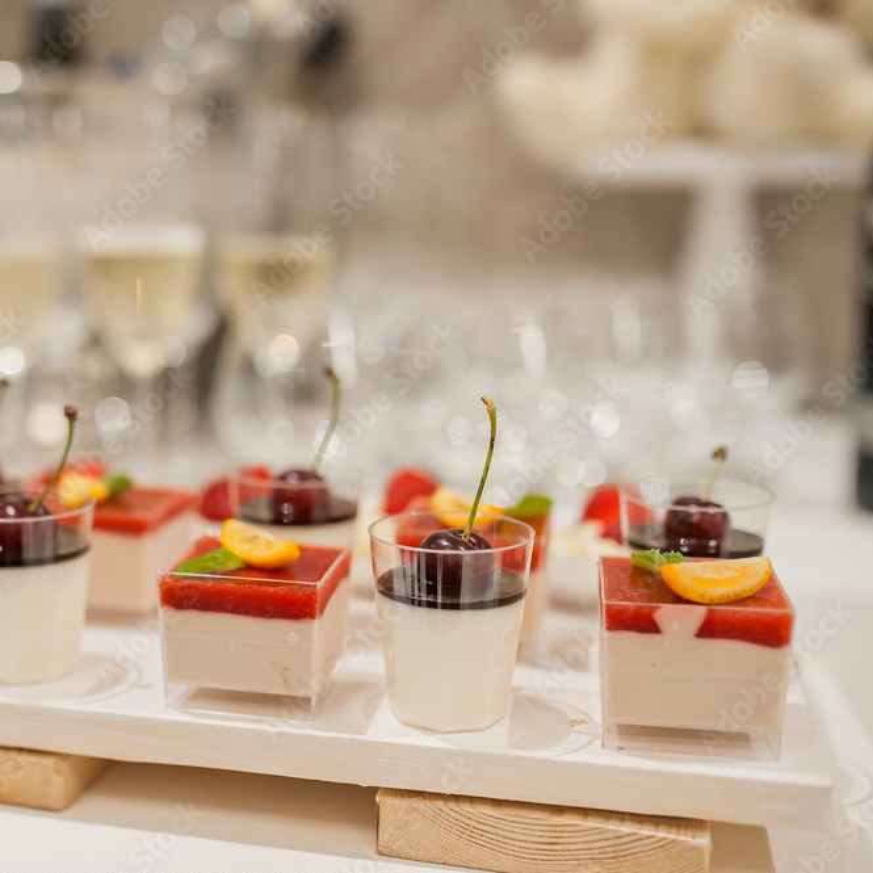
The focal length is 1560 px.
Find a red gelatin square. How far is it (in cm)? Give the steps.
Location: (718, 621)
Edges: (601, 591), (792, 624)
Apparent size = √((792 − 601)² + (624 − 591)²) = 194 px
Real size ≈ 5.4 cm
Depth = focal length × real size ÷ apparent size = 1560 × 5.4 ÷ 194 = 43.4 cm
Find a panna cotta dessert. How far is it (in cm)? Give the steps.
Location: (450, 611)
Edges: (445, 729), (485, 398)
Apparent size = √((485 − 445)² + (729 − 398)²) = 333 px
Real size ≈ 9.6 cm
Depth = focal length × real size ÷ apparent size = 1560 × 9.6 ÷ 333 = 45.0 cm
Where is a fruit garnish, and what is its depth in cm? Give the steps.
Location: (461, 546)
Edges: (448, 599), (495, 404)
Apparent size = √((495 − 448)² + (599 − 404)²) = 201 px
Real size ≈ 5.7 cm
Depth = focal length × real size ÷ apparent size = 1560 × 5.7 ÷ 201 = 44.2 cm
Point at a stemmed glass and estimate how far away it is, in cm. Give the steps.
Location: (142, 243)
Edges: (137, 96), (150, 448)
Apparent size = √((150 − 137)² + (448 − 96)²) = 352 px
Real size ≈ 17.3 cm
Depth = focal length × real size ÷ apparent size = 1560 × 17.3 ÷ 352 = 76.7 cm
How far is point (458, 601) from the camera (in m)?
0.45
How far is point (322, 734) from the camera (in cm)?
45.6
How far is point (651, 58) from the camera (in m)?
0.79
